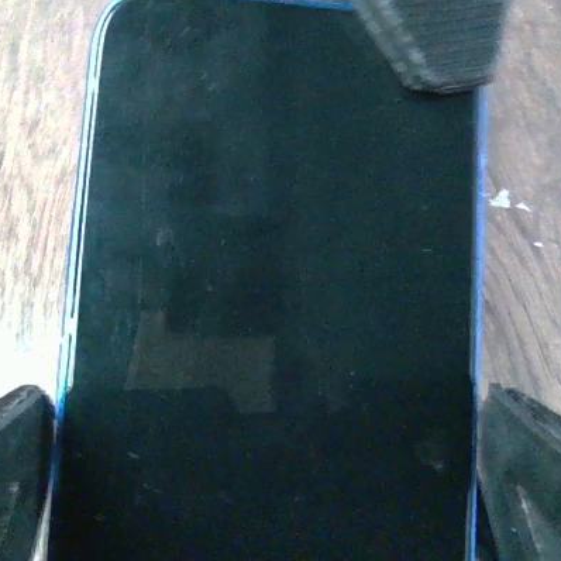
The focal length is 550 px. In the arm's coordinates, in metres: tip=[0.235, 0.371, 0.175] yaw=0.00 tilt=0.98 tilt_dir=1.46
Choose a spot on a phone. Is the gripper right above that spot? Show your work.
Phone: pixel (269, 371)
Spot straight below the gripper: (268, 421)
Gap right in the picture ~ -0.001 m
Gap up in the picture ~ 0.007 m
Picture right, in the arm's axes = (cos(yaw), sin(yaw)) = (cos(0.00), sin(0.00)) = (1.000, 0.000)
Picture up, in the arm's axes = (-sin(yaw), cos(yaw)) = (0.000, 1.000)
Move = gap right * picture right + gap up * picture up = -0.001 * (1.000, 0.000) + 0.007 * (0.000, 1.000) = (-0.001, 0.007) m
Target = tip + move = (0.235, 0.371) + (-0.001, 0.007) = (0.234, 0.378) m
Distance to move = sqrt((-0.001)**2 + 0.007**2) = 0.007 m
Lined up (within 0.02 m)? 0.007 < 0.02, so yes
